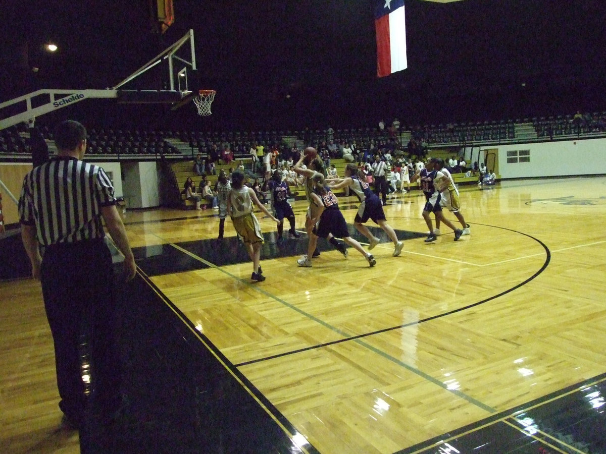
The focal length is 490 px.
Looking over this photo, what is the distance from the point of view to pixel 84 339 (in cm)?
432

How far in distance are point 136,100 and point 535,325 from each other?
9547 millimetres

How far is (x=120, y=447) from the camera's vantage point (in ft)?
8.35

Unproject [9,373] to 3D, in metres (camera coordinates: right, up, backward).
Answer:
(-2.18, -1.09, -3.65)

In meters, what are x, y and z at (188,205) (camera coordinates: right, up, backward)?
(-4.63, 0.89, -19.81)

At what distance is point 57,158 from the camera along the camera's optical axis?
268cm

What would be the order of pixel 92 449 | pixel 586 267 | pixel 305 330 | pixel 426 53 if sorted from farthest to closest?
pixel 426 53 → pixel 586 267 → pixel 305 330 → pixel 92 449

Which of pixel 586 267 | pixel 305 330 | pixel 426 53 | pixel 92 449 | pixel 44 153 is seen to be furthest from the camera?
pixel 426 53

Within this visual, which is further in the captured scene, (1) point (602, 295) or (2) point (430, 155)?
(2) point (430, 155)

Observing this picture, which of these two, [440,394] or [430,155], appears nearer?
[440,394]

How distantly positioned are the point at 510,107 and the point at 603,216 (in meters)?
22.4

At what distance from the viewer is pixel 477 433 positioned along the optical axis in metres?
2.47

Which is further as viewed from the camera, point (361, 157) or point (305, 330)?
point (361, 157)

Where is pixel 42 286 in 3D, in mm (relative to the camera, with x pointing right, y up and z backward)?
(-1406, -323, -2645)

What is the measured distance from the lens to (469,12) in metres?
22.1

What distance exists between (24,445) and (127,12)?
13.7 m

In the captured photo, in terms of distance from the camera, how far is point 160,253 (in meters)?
8.86

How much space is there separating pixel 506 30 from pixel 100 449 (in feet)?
86.6

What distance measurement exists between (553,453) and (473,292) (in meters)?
2.97

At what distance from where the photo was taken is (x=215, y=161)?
72.3 ft

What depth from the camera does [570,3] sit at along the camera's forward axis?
73.8 feet

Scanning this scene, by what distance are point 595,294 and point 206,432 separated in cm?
407

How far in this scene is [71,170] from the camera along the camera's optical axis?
8.62 ft
